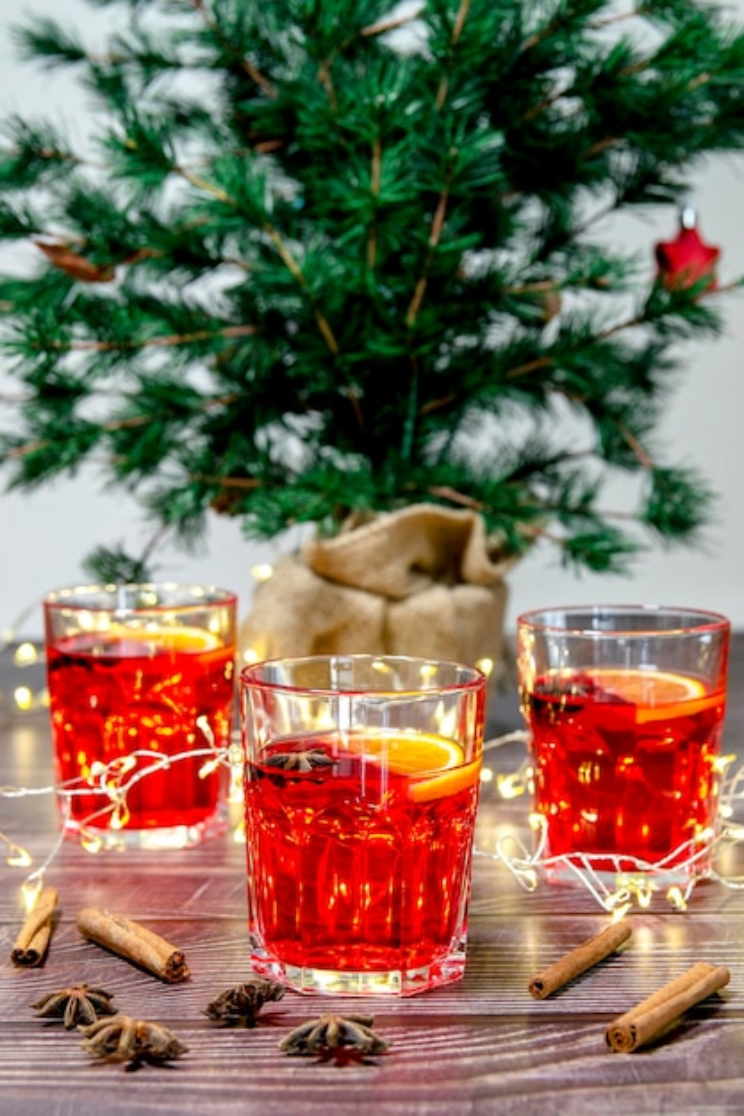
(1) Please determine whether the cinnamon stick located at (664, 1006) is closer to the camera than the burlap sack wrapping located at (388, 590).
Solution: Yep.
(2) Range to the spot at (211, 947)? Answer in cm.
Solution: 85.1 centimetres.
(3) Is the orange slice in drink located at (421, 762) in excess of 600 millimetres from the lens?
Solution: Yep.
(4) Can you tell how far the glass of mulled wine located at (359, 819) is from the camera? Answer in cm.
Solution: 80.6 centimetres.
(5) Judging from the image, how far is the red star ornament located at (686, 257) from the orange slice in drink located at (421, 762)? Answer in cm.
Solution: 48.5 centimetres.
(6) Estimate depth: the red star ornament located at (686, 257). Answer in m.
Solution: 1.204 metres.
